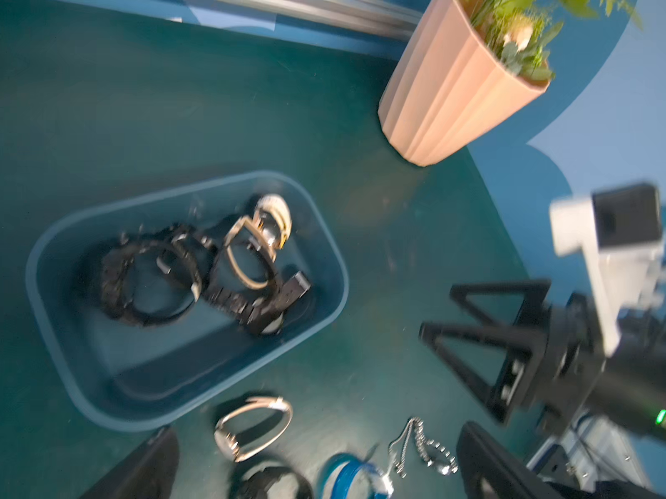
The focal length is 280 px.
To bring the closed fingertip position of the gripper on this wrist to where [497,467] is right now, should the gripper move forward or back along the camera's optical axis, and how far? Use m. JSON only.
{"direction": "back", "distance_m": 0.020}

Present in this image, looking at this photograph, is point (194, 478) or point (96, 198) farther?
point (96, 198)

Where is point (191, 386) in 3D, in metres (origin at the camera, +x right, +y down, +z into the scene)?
(-0.133, 0.120, 0.249)

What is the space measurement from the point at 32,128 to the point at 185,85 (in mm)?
159

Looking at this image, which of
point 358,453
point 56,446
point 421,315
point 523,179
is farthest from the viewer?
point 523,179

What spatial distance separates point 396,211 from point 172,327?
1.145 feet

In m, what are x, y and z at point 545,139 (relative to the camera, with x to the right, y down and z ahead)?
(0.385, -0.187, 0.537)

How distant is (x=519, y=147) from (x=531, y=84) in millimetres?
185

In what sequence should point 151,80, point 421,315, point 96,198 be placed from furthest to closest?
1. point 421,315
2. point 151,80
3. point 96,198

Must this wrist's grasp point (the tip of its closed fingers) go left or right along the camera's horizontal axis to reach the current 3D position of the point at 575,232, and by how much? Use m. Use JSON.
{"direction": "right", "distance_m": 0.154}

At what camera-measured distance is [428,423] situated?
36.2 cm

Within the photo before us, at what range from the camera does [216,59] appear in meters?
0.38

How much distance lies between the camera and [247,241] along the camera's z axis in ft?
1.02

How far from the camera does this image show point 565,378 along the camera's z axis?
0.18 meters

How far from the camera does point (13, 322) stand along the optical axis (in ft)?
0.68

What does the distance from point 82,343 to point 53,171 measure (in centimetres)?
15.6

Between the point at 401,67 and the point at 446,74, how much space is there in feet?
0.28

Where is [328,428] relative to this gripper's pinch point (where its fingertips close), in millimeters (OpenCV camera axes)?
(-1, 130, 207)

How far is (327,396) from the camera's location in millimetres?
310

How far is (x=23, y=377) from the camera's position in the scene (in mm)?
199

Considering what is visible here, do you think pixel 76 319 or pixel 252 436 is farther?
pixel 252 436

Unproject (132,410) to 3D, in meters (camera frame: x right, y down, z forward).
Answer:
(-0.169, 0.126, 0.220)

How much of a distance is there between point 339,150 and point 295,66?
0.14 metres

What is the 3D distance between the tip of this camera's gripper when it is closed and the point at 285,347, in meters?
0.16

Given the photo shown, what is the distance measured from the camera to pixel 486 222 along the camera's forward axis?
570 millimetres

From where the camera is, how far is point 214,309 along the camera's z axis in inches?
11.03
